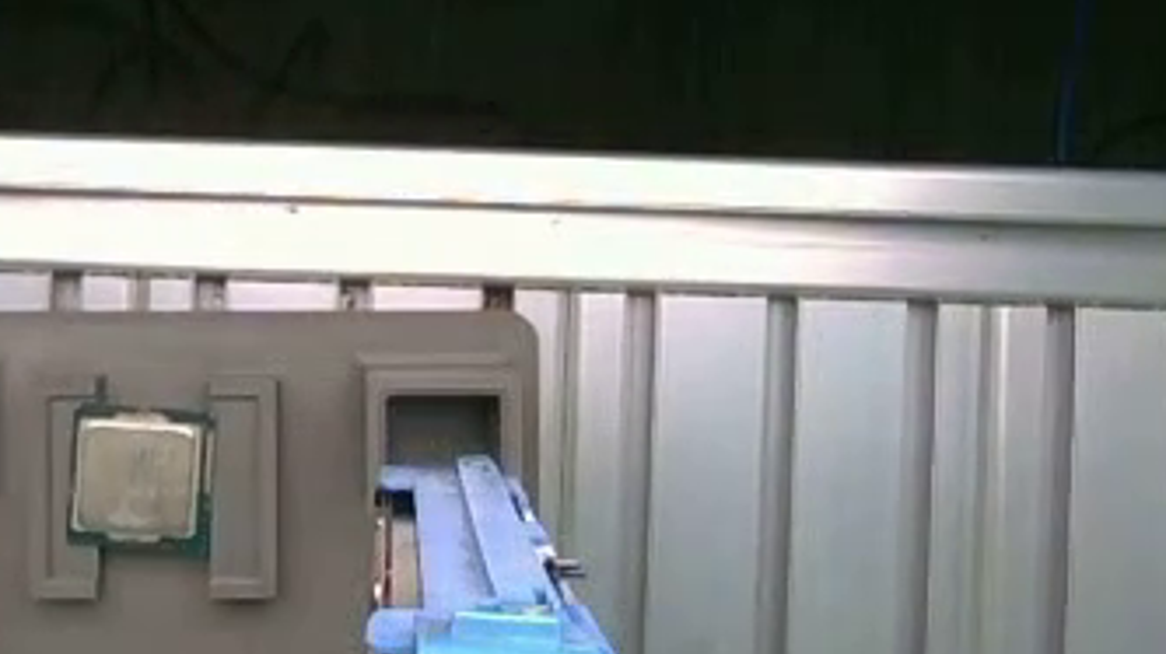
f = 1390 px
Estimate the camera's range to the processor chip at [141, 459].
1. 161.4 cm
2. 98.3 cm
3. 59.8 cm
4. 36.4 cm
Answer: 4
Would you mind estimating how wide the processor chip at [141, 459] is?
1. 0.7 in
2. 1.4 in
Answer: 2
